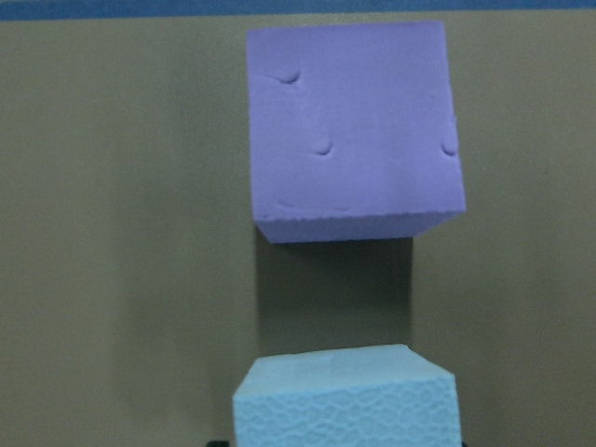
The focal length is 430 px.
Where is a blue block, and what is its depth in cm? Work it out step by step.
Position in the image: (377, 396)
Endpoints: (234, 395), (455, 395)
Apparent size = 455 - 234 = 221 px
True size: about 5.7 cm
Depth = focal length * true size / apparent size = 430 * 5.7 / 221 = 11.1 cm
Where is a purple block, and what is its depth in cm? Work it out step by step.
Position in the image: (355, 160)
Endpoints: (251, 136), (455, 127)
Apparent size = sqrt((455 - 251)^2 + (136 - 127)^2) = 204 px
True size: about 6.1 cm
Depth = focal length * true size / apparent size = 430 * 6.1 / 204 = 12.9 cm
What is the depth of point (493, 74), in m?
0.19
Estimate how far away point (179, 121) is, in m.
0.19
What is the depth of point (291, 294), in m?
0.18
